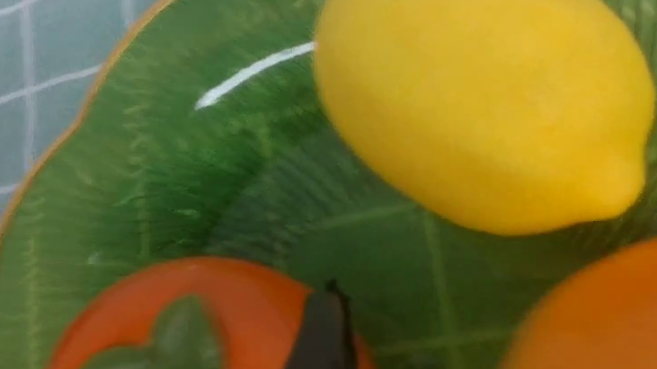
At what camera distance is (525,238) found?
233mm

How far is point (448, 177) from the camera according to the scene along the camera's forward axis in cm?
19.7

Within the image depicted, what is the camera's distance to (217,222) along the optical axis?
0.27 meters

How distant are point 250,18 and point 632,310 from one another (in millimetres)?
134

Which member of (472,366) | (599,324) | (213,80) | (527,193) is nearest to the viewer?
(599,324)

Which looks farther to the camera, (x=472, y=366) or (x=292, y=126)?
(x=292, y=126)

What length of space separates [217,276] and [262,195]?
2.48 inches

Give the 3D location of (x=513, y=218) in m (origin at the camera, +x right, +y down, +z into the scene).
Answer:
(0.044, 0.008, 0.201)

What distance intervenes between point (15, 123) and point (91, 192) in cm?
9.1

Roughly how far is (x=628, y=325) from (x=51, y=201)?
6.69 inches

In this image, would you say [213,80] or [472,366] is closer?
[472,366]

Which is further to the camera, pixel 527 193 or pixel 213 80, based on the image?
pixel 213 80

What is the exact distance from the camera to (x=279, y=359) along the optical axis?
19.3cm

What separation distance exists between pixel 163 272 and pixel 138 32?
0.280ft

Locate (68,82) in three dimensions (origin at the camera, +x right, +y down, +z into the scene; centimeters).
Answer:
(-10.4, -4.1, 32.0)

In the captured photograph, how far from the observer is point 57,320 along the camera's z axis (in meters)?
0.25

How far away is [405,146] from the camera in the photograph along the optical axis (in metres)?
0.20

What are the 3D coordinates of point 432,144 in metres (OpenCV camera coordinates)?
(0.024, -0.009, 0.193)

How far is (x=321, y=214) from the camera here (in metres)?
0.26

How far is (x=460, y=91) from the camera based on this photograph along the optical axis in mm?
189

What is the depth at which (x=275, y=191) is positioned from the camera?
26.6 centimetres

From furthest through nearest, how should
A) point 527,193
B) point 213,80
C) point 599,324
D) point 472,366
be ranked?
point 213,80, point 472,366, point 527,193, point 599,324

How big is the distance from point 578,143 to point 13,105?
235mm
